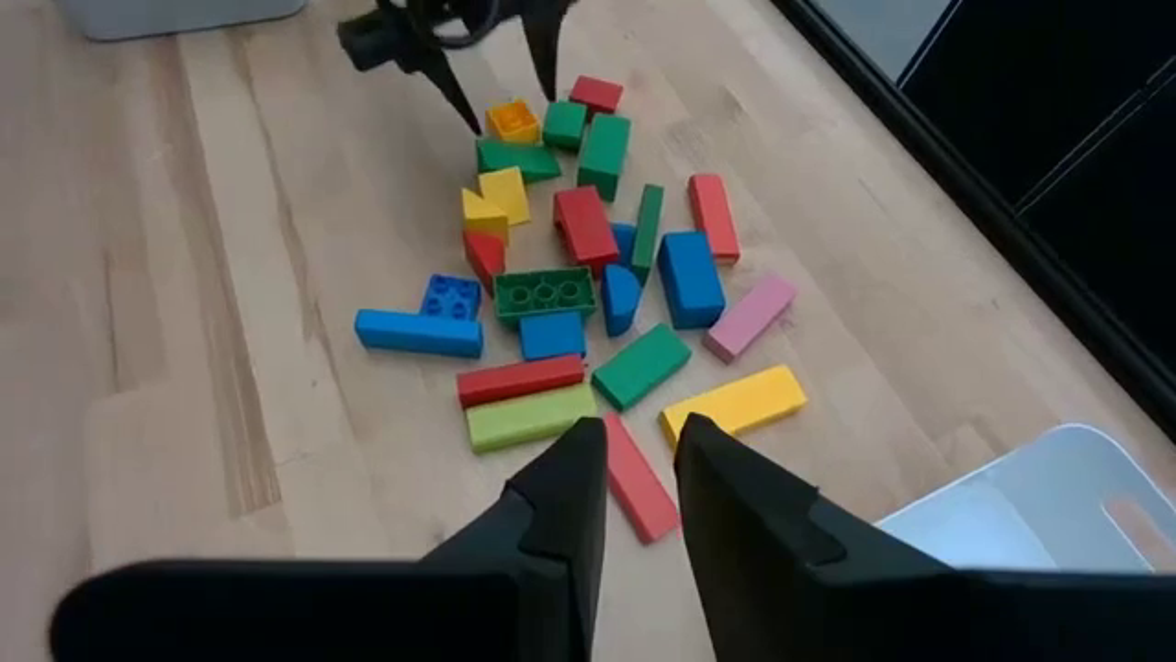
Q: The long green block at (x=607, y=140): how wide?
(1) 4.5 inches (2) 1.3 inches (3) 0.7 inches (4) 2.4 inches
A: (2) 1.3 inches
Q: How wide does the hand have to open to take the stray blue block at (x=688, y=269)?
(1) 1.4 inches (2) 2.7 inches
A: (1) 1.4 inches
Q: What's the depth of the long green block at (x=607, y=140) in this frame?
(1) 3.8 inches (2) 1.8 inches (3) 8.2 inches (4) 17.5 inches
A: (4) 17.5 inches
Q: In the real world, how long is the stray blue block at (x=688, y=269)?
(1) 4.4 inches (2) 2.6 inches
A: (2) 2.6 inches
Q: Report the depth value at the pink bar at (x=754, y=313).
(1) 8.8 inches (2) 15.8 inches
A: (2) 15.8 inches
